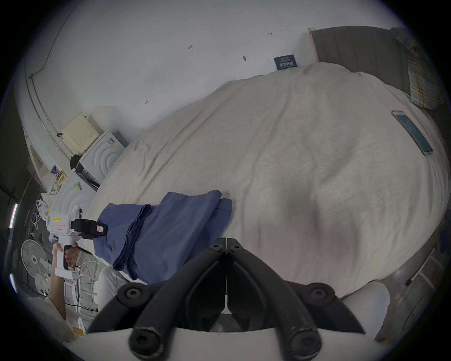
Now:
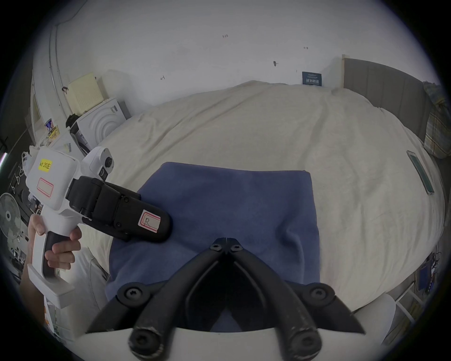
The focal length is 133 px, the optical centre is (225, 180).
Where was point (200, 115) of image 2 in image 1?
[180, 135]
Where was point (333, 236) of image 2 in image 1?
[278, 230]
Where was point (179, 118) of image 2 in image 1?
[165, 141]
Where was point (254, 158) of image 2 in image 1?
[216, 169]
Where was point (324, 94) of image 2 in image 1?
[295, 76]
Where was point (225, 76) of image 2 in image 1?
[202, 85]
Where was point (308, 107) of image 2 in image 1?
[274, 98]
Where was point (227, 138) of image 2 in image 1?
[198, 155]
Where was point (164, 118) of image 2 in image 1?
[153, 143]
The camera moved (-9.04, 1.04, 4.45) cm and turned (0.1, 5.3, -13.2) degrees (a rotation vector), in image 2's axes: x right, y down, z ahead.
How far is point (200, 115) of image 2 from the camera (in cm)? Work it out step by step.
Match in image 1: (180, 135)
Lens distortion: too large to triangulate
Estimated depth ≈ 43.8 cm
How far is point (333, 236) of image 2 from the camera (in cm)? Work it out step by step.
Match in image 1: (278, 230)
Lens distortion: too large to triangulate
Estimated depth ≈ 11.4 cm
